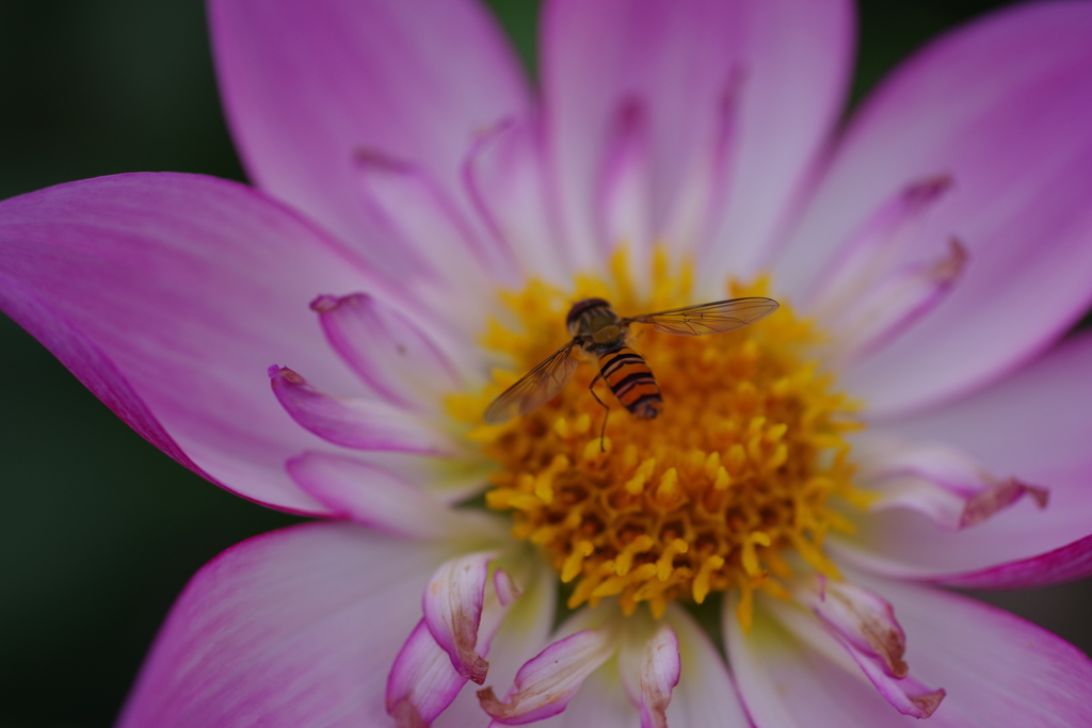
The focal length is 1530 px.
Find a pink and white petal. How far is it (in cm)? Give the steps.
Location: (383, 498)
Edges: (285, 465), (499, 539)
Span in pixels = √((499 - 285)² + (539 - 465)²) = 226 px
Actual span ≈ 1.3 cm
Distance = focal length × actual span / span in pixels = 1530 × 1.3 / 226 = 8.8 cm
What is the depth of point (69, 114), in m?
0.103
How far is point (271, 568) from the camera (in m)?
0.082
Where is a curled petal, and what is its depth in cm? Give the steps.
Location: (853, 661)
Edges: (764, 608), (936, 709)
Span in pixels = √((936 - 764)² + (709 - 608)²) = 199 px
Actual span ≈ 1.1 cm
Distance = focal length × actual span / span in pixels = 1530 × 1.1 / 199 = 8.5 cm
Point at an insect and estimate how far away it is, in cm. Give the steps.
Location: (619, 355)
Edges: (485, 411), (771, 298)
Span in pixels = √((771 - 485)² + (411 - 298)²) = 308 px
Actual span ≈ 1.8 cm
Distance = focal length × actual span / span in pixels = 1530 × 1.8 / 308 = 8.9 cm
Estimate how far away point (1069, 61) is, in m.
0.101
